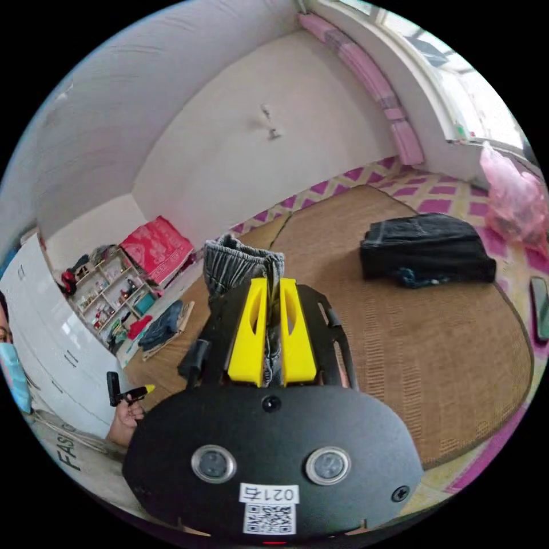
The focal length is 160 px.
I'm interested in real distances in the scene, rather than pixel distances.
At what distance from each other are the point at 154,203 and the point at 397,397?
4687 mm

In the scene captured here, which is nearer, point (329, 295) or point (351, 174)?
point (329, 295)

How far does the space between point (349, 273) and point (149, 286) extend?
3.798m

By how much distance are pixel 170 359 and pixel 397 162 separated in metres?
3.509

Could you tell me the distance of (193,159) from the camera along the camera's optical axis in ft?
7.424

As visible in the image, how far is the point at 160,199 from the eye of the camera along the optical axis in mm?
2926

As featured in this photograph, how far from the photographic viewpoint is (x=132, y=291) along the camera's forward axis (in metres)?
2.669

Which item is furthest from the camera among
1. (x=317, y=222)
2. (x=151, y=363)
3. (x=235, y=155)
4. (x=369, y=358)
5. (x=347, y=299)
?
(x=235, y=155)

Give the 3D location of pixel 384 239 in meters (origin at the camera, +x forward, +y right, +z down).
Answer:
(0.558, 0.456, -0.157)

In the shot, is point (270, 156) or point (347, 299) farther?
point (270, 156)

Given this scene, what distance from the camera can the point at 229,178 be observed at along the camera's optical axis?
2425mm

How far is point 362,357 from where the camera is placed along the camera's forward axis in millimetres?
383

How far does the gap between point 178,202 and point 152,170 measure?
3.511 ft

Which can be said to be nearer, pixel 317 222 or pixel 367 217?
pixel 367 217

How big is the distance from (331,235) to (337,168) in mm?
1664

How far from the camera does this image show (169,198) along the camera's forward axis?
9.419 feet

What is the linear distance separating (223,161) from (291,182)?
3.979 ft

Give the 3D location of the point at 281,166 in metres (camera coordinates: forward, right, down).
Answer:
(2.149, 0.132, -1.736)

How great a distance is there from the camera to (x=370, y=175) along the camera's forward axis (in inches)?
74.28

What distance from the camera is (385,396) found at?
26.7 centimetres

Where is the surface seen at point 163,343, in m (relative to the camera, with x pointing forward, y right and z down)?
(0.980, -0.817, 0.486)

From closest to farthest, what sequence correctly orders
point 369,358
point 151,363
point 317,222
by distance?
point 369,358 < point 151,363 < point 317,222

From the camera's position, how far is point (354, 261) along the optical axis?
2.455 ft
